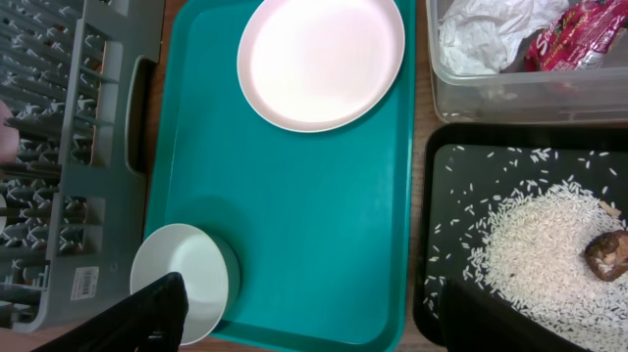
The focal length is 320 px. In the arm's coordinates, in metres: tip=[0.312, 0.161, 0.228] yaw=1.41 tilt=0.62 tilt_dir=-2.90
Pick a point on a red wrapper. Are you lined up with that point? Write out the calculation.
Red wrapper: at (579, 34)
Spot straight below the gripper: (374, 240)
Gap right in the image ≈ 0.180 m
Gap up in the image ≈ 0.181 m
Image right, in the arm's axes = (cos(yaw), sin(yaw)) = (cos(1.41), sin(1.41)) = (0.160, 0.987)
Image up, in the arm's axes = (-sin(yaw), cos(yaw)) = (-0.987, 0.160)
Move = gap right × image right + gap up × image up = 0.180 × (0.160, 0.987) + 0.181 × (-0.987, 0.160) = (-0.150, 0.207) m
Goal = tip + move = (0.312, 0.161) + (-0.150, 0.207) = (0.162, 0.368) m
Distance to move = √((-0.150)² + 0.207²) = 0.256 m
Lined up (within 0.02 m)? 0.256 ≥ 0.02, so no
